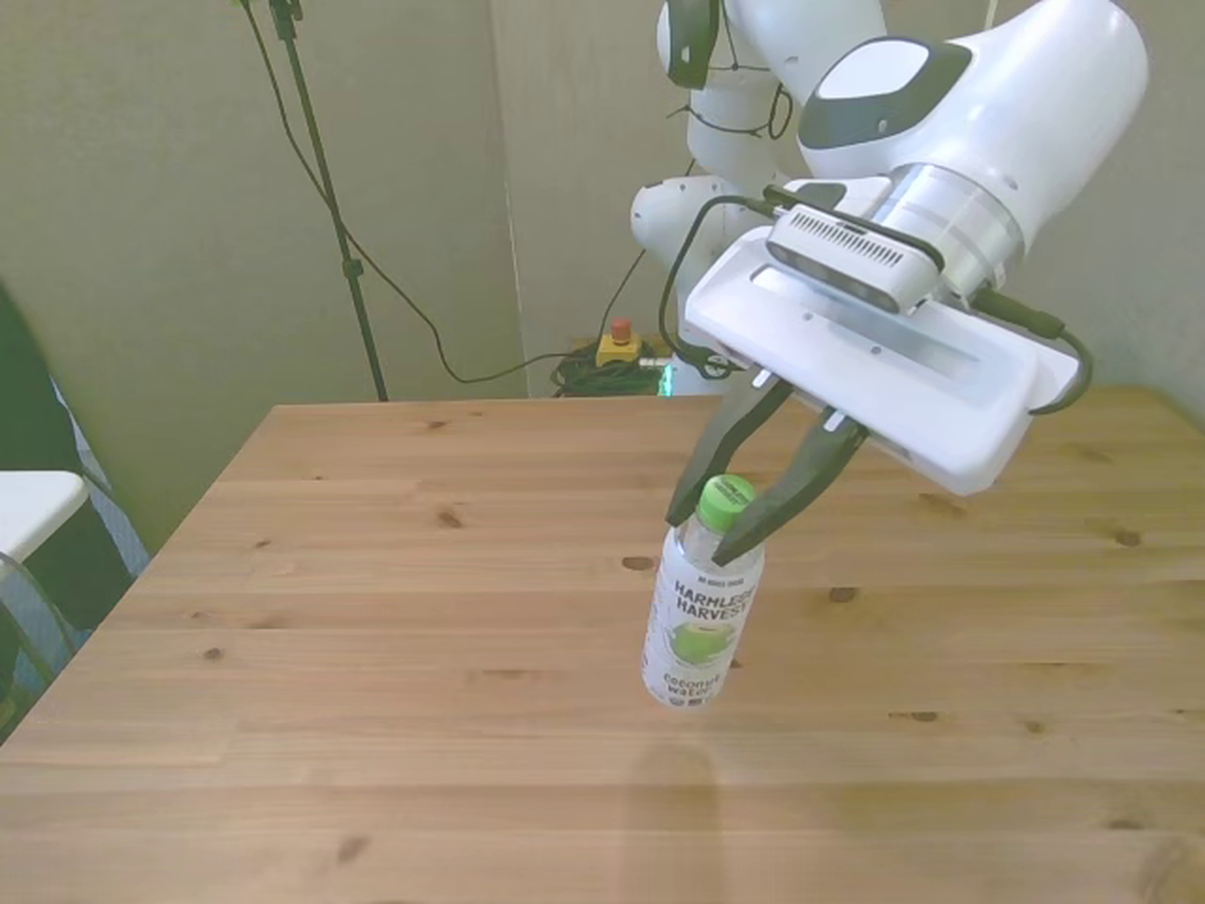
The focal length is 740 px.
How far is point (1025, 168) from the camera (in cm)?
37.0
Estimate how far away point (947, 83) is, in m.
0.402
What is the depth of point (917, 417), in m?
0.355
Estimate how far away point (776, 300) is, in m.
0.421
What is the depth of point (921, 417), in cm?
35.4
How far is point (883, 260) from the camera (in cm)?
38.4
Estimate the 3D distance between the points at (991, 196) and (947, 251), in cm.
3.6
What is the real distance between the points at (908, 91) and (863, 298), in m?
0.119
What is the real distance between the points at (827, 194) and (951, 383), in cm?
13.3
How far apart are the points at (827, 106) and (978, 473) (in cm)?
23.9
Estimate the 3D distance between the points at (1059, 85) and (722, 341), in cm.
20.9
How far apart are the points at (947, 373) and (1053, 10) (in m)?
0.207
